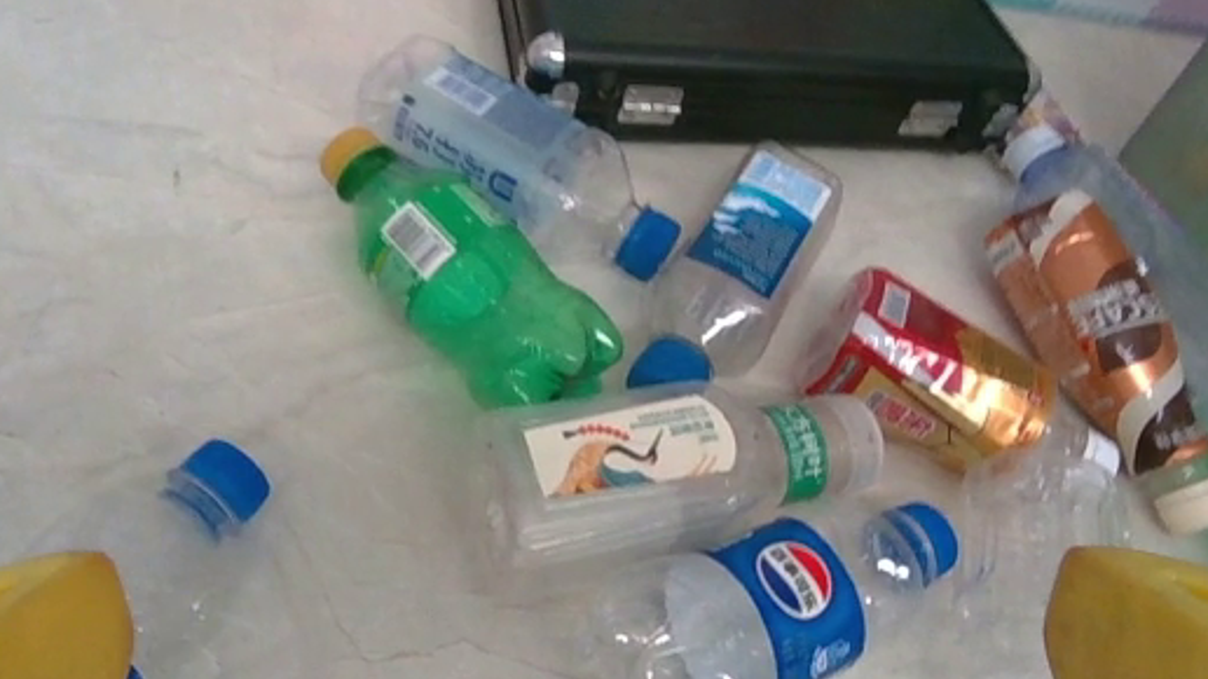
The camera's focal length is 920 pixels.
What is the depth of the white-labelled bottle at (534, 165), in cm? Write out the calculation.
Real span ≈ 16.2 cm
Edges: (382, 59), (666, 257)
Apparent span = sqrt((666 - 382)^2 + (257 - 59)^2) = 346 px
Depth = focal length * real span / apparent span = 920 * 16.2 / 346 = 43.1 cm
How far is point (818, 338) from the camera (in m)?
0.416
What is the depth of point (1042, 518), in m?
0.362
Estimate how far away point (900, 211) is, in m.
0.518
